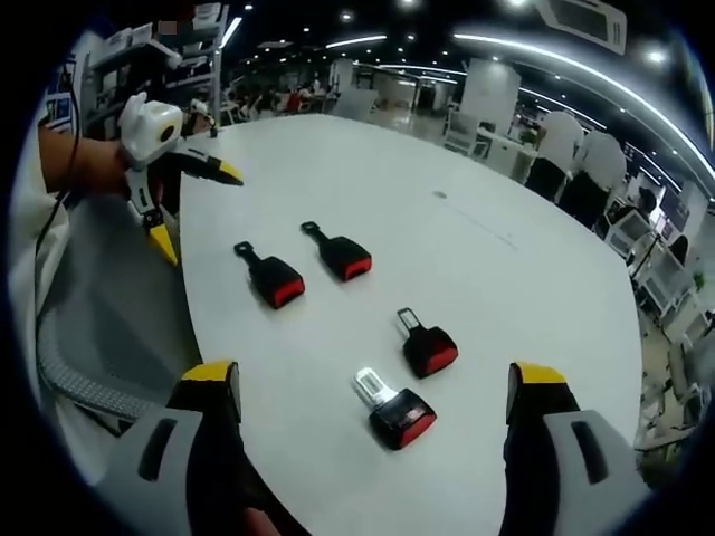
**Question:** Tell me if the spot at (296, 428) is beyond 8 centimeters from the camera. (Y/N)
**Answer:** Y

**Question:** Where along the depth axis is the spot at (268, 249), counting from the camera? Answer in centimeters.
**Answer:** 37.6 centimeters

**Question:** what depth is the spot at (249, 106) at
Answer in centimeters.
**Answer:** 353.4 centimeters

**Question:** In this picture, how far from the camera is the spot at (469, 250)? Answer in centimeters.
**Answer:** 45.9 centimeters

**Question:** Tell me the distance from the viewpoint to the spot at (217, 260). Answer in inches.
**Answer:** 13.3 inches

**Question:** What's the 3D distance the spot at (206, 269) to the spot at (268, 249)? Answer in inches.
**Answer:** 4.5 inches

